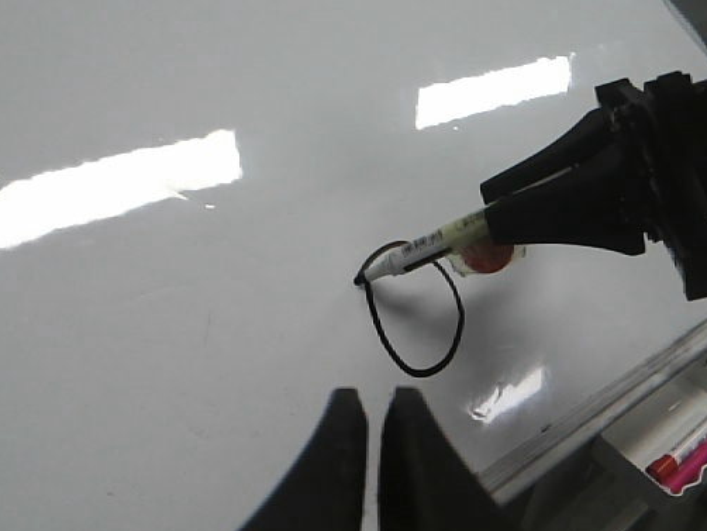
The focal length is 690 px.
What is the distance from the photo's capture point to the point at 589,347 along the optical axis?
17.90 inches

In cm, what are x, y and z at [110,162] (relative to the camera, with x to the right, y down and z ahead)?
(-11.4, -4.8, 33.1)

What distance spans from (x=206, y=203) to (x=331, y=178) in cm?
7.8

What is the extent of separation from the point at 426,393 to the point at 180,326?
135 millimetres

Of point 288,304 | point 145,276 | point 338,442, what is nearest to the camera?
point 338,442

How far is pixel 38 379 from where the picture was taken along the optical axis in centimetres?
28.3

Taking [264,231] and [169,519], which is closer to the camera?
[169,519]

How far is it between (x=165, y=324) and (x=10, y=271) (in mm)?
65

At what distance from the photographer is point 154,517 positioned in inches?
11.21

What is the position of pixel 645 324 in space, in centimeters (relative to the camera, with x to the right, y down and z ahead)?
(20.9, 4.2, 49.3)

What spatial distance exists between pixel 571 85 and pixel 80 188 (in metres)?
0.390

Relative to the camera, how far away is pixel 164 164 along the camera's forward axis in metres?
0.344

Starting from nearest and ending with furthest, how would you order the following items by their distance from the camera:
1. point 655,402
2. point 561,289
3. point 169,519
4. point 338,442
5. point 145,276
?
point 338,442, point 169,519, point 145,276, point 561,289, point 655,402

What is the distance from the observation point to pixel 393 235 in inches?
15.81

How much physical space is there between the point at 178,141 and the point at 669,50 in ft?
1.662

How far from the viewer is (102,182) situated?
0.325 m

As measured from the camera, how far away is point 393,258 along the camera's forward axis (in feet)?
1.243

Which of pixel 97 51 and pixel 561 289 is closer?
pixel 97 51

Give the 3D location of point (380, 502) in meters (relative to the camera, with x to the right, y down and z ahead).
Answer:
(0.004, 0.036, 0.107)

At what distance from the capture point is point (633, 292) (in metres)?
0.500

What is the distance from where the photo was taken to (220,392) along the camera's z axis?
0.316 m

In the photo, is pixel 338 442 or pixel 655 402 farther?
pixel 655 402

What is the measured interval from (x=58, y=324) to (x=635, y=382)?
0.356 m
